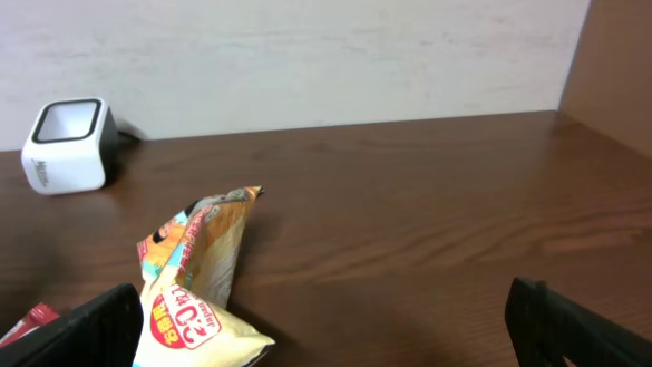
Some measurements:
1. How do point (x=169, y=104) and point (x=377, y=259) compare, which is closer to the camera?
point (x=377, y=259)
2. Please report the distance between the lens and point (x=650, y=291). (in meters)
0.311 m
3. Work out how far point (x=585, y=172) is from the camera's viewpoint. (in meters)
0.484 m
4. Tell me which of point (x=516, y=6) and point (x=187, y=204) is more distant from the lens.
point (x=516, y=6)
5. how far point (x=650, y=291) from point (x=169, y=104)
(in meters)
0.618 m
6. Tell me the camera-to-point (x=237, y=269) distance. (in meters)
0.338 m
